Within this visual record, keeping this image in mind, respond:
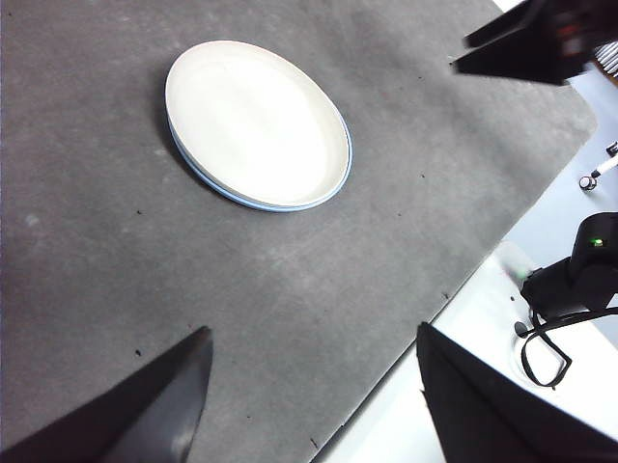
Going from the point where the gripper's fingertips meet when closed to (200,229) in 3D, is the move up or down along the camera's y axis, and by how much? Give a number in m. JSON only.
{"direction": "up", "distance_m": 0.032}

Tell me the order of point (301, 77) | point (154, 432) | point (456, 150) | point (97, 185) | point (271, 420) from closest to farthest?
point (154, 432) → point (271, 420) → point (97, 185) → point (301, 77) → point (456, 150)

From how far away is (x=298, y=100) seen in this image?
0.526 m

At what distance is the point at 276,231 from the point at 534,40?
27.2 cm

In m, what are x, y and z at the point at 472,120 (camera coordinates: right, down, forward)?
(0.238, -0.171, 0.671)

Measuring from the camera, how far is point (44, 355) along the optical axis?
312 mm

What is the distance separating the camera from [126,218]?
381mm

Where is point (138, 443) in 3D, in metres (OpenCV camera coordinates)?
(-0.033, 0.039, 0.081)

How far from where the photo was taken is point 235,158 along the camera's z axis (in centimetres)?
44.9

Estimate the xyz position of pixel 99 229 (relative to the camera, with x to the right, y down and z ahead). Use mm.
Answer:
(-180, -2, 367)

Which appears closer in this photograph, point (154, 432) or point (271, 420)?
point (154, 432)

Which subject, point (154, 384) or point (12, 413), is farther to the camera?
point (12, 413)

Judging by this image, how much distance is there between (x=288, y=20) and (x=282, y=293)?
0.393 metres

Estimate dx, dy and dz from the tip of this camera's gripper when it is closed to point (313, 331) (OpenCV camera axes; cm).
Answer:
(-0.4, 6.3, 28.3)

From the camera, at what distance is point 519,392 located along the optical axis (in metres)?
0.085

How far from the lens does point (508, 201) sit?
2.026 ft

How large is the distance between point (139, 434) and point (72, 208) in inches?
13.20

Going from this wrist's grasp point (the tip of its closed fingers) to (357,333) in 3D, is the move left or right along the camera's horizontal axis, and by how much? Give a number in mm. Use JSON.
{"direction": "right", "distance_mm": 39}

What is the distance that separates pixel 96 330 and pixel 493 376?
318 mm

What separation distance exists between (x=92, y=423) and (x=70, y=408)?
0.278m

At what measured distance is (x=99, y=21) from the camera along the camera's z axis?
0.465m

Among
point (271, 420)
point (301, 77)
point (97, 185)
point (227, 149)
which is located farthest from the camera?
point (301, 77)

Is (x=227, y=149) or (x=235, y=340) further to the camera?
(x=227, y=149)

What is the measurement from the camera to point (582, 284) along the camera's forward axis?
46.1 cm

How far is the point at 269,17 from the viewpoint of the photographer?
0.585 metres

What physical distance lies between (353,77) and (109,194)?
0.364 meters

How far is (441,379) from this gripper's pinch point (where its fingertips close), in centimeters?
3.6
